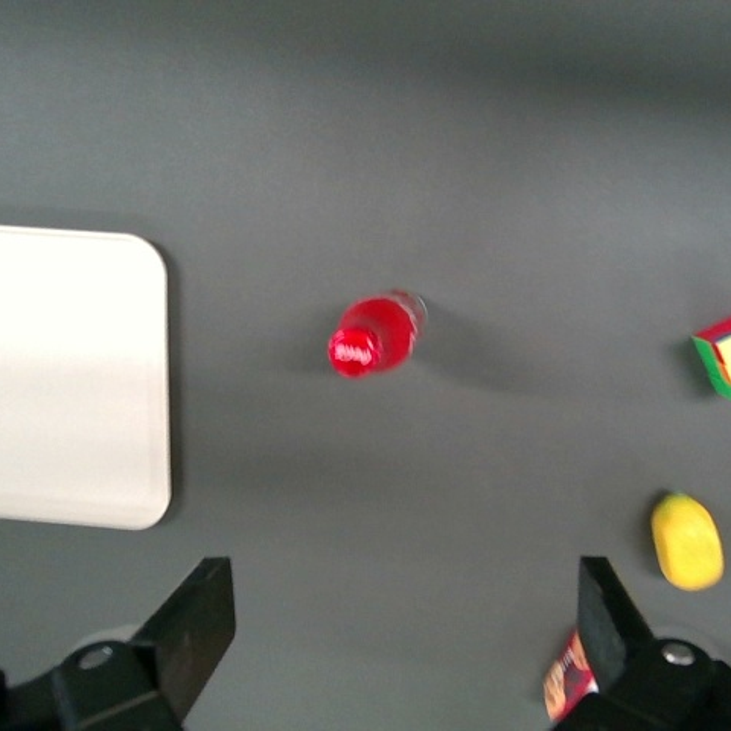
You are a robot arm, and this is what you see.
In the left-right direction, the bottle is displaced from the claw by 1.0 inches to the left.
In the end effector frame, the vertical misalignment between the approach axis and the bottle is 1.7 inches up.
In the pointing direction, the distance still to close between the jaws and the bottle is 7.3 inches.
